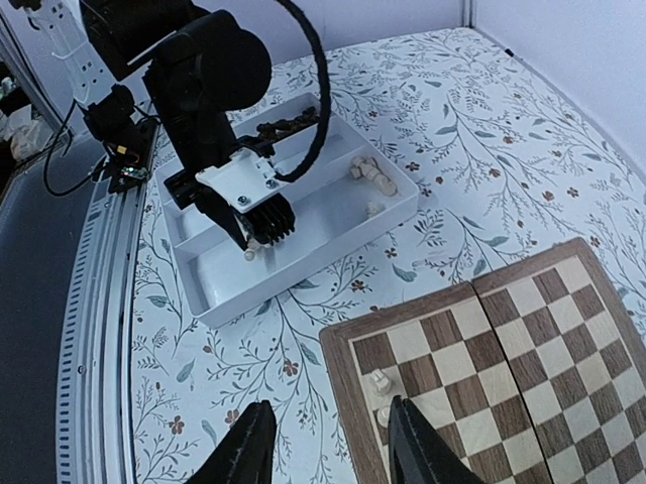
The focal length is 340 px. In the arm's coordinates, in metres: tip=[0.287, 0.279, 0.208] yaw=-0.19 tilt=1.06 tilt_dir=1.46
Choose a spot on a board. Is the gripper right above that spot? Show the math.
Board: at (501, 357)
Where the gripper would land: (364, 436)
Offset right in the picture ≈ 0.118 m
Offset up in the picture ≈ 0.050 m
Picture right, in the arm's axes = (cos(yaw), sin(yaw)) = (cos(-0.19), sin(-0.19)) = (0.982, -0.189)
Picture up, in the arm's axes = (-sin(yaw), cos(yaw)) = (0.189, 0.982)
Move = offset right × picture right + offset up × picture up = 0.118 × (0.982, -0.189) + 0.050 × (0.189, 0.982) = (0.125, 0.027) m
New position = tip + move = (0.287, 0.279) + (0.125, 0.027) = (0.412, 0.306) m
Distance to move = √(0.125² + 0.027²) = 0.128 m
Lined up (within 0.02 m)? 0.128 ≥ 0.02, so no
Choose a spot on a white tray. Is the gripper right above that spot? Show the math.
White tray: at (223, 281)
Where the gripper would land: (364, 436)
Offset right in the picture ≈ -0.145 m
Offset up in the picture ≈ 0.166 m
Picture right, in the arm's axes = (cos(yaw), sin(yaw)) = (cos(-0.19), sin(-0.19)) = (0.982, -0.189)
Picture up, in the arm's axes = (-sin(yaw), cos(yaw)) = (0.189, 0.982)
Move = offset right × picture right + offset up × picture up = -0.145 × (0.982, -0.189) + 0.166 × (0.189, 0.982) = (-0.111, 0.190) m
New position = tip + move = (0.287, 0.279) + (-0.111, 0.190) = (0.176, 0.469) m
Distance to move = √((-0.111)² + 0.190²) = 0.220 m
Lined up (within 0.02 m)? 0.220 ≥ 0.02, so no
